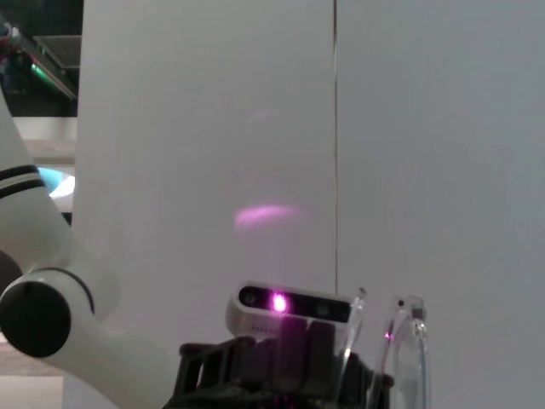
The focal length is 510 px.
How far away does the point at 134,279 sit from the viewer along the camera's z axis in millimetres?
825

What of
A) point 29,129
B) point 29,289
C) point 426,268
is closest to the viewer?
point 29,289

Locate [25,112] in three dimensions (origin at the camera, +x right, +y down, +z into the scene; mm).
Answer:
(-1731, -643, 3574)

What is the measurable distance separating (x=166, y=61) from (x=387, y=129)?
381 millimetres

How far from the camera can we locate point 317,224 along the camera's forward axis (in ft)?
2.704

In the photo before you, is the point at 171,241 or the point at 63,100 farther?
the point at 63,100

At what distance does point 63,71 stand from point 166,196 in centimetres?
322.9

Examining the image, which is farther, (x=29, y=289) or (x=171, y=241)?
(x=171, y=241)

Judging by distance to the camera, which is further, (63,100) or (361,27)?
(63,100)

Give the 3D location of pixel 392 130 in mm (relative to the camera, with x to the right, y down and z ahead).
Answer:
(185, -121, 835)

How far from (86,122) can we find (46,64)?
9.692 ft

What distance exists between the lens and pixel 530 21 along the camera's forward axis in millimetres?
836

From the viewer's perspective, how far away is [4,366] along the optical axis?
304.9 cm

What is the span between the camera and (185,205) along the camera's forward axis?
2.739 feet

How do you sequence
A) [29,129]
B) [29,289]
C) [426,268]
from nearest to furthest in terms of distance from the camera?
[29,289]
[426,268]
[29,129]

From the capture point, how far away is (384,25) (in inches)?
33.31

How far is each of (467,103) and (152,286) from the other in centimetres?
58.1

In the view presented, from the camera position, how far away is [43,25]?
11.321ft

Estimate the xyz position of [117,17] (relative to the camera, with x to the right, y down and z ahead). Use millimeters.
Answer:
(-266, -313, 865)

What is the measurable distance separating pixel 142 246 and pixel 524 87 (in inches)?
26.05

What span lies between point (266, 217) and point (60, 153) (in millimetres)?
2473

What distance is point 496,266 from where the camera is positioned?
0.806 meters
